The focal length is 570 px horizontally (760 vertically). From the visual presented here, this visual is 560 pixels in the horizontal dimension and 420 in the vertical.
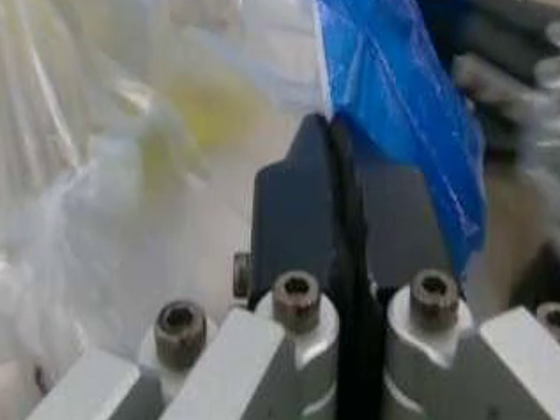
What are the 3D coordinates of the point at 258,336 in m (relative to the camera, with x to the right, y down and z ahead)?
(-0.003, 0.013, 0.078)

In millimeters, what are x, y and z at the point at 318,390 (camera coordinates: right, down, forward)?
(6, 20, 89)

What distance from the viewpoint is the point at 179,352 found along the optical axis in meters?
0.09

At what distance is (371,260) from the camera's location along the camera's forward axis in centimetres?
9.7

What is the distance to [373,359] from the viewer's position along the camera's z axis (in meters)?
0.10

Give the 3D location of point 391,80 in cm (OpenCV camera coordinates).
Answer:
(2.6, -2.3, 13.1)

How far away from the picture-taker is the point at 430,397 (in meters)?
0.09

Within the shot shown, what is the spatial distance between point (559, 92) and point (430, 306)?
118 millimetres

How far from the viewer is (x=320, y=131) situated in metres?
0.13

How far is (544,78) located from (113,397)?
16.5 centimetres

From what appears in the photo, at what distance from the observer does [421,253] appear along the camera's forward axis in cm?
9.9

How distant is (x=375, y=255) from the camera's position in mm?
98

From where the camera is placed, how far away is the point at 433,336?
0.284 feet

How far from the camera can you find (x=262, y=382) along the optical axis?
0.240ft
